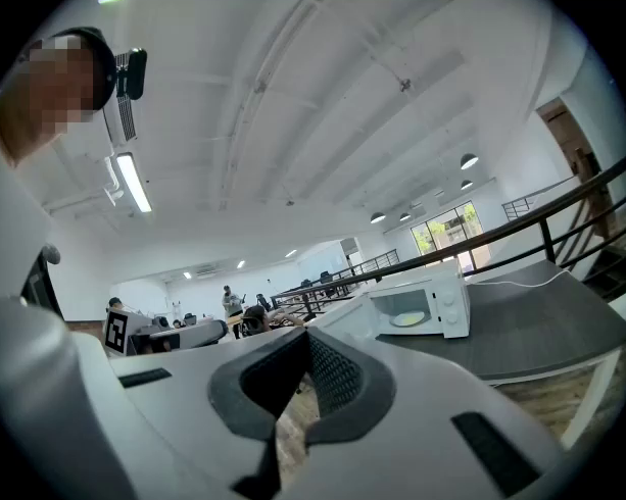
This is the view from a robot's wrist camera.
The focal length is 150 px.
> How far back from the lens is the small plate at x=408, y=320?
25.6 inches
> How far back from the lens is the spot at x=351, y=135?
120.1 inches
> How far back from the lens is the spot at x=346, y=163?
156.5 inches
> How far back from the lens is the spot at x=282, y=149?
112.5 inches
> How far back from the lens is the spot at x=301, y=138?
105.0 inches
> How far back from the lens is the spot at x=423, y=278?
21.9 inches
